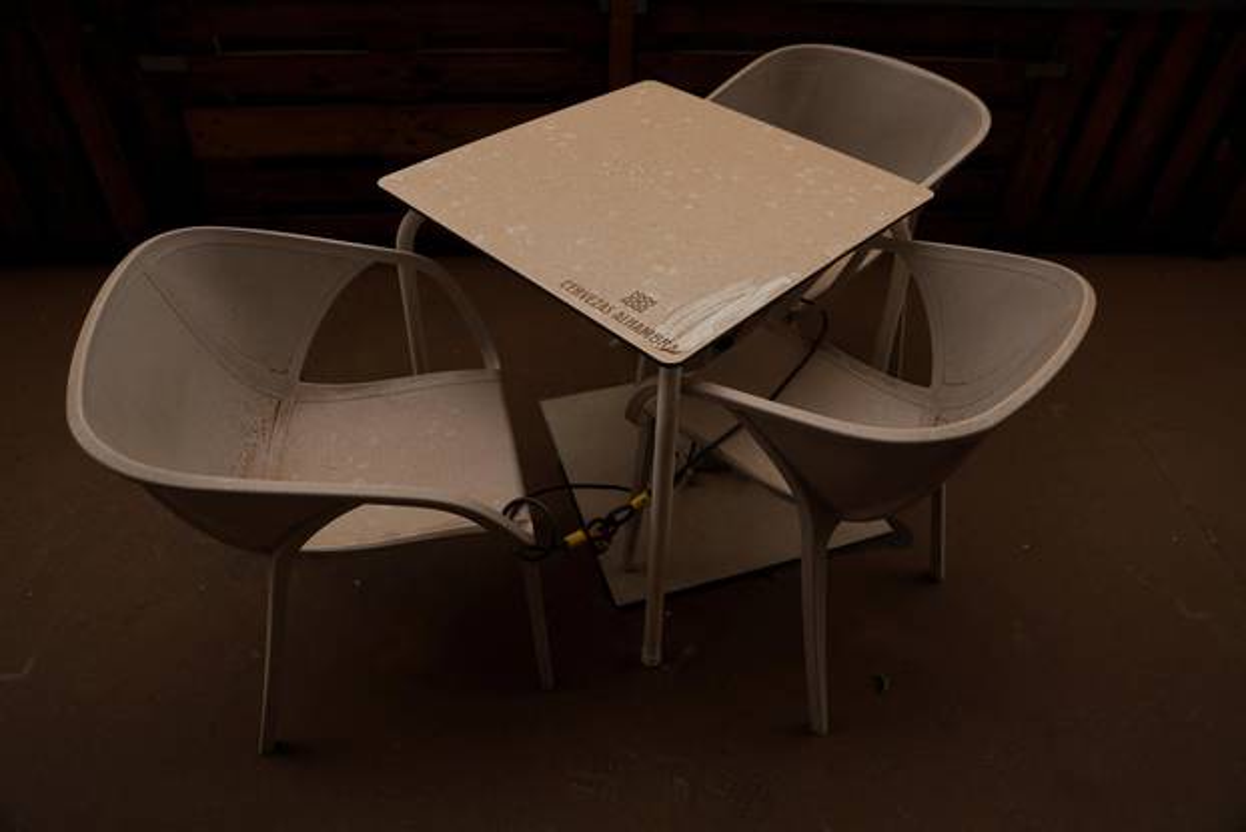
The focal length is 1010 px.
Prompt: i need the depth for the square table
Response: Approximately 1.48 metres

Prompt: i need the depth for the table leg near x=662, y=504
Response: Approximately 1.50 metres

Prompt: i need the depth for the chair frame near x=303, y=496
Response: Approximately 1.22 metres

Prompt: i need the depth for the spot at pixel x=1024, y=478
Response: Approximately 2.22 metres

